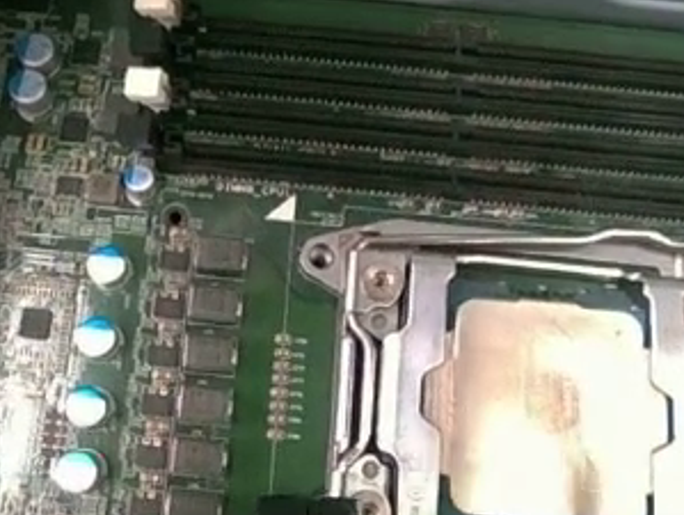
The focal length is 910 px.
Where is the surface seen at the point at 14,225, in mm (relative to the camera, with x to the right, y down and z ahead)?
(-71, -7, 191)

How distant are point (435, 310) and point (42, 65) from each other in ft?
0.326

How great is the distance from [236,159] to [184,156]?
12 millimetres

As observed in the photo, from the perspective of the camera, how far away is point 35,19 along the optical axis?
7.95 inches

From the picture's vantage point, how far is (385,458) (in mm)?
186

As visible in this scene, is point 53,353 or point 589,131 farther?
point 589,131

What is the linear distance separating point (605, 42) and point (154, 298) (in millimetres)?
118

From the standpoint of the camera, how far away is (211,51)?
20.2cm

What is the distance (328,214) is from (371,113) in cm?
2.5

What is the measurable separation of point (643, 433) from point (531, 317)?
31 millimetres

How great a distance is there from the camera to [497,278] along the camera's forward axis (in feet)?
0.648

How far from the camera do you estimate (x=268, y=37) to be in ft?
0.670

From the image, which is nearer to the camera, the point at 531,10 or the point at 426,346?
the point at 426,346

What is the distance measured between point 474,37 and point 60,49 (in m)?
0.095

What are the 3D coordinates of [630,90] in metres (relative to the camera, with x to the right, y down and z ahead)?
(0.065, -0.038, 0.212)

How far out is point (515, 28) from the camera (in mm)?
212

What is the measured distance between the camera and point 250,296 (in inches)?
7.63

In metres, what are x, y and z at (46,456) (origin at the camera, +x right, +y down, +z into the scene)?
(-0.060, 0.040, 0.182)

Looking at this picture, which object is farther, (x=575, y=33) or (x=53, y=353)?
(x=575, y=33)

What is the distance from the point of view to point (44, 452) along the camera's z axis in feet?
0.598

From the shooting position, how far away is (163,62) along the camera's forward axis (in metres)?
0.188
